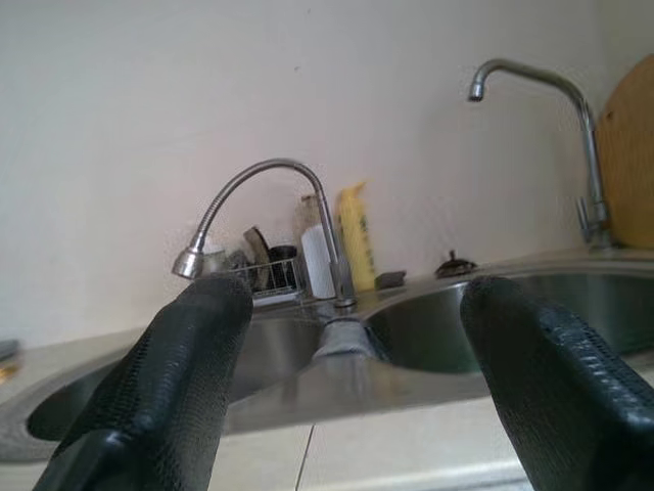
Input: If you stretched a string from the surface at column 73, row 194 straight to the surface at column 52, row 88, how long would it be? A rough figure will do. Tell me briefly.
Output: About 224 mm, straight-line.
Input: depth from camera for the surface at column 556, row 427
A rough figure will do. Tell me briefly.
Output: Approximately 66 mm.
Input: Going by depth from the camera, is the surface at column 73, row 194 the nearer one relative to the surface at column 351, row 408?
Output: nope
